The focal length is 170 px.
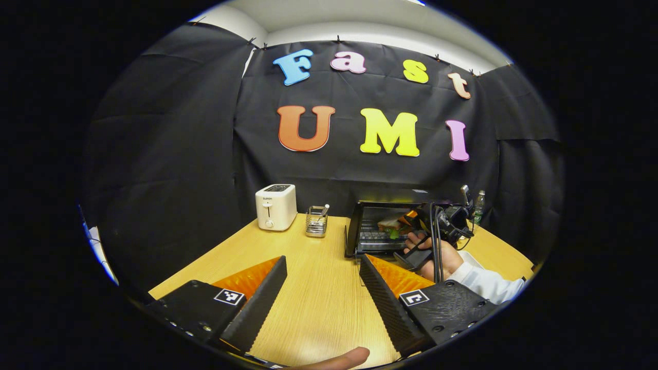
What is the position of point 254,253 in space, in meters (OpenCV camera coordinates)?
(-0.206, 0.210, 0.399)

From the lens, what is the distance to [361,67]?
0.726 m

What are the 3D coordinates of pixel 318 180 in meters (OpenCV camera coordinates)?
(-0.043, -0.044, 0.818)

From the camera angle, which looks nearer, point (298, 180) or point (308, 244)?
point (308, 244)

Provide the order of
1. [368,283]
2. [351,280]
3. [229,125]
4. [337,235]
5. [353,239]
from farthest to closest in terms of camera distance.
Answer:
[229,125] > [337,235] > [353,239] > [351,280] > [368,283]

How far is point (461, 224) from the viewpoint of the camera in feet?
0.817

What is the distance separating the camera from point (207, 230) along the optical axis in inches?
24.91

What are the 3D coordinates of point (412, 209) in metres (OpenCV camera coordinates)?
(0.206, 0.058, 0.357)

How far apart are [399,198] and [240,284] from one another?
1.371ft

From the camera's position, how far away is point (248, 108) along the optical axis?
74.2 cm

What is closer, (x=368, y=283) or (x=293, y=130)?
(x=368, y=283)

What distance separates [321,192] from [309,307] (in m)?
0.633

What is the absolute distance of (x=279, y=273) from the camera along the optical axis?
0.117m

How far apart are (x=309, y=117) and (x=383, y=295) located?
87.6 cm

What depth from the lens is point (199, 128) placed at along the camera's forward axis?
0.534 metres

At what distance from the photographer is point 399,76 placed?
71.8cm

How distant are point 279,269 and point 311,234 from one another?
0.436 m

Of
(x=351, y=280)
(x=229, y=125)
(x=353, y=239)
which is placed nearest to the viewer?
(x=351, y=280)

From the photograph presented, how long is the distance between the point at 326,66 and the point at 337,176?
0.775 metres

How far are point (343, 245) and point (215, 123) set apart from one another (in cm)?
83.6

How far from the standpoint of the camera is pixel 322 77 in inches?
29.20

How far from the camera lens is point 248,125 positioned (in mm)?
762
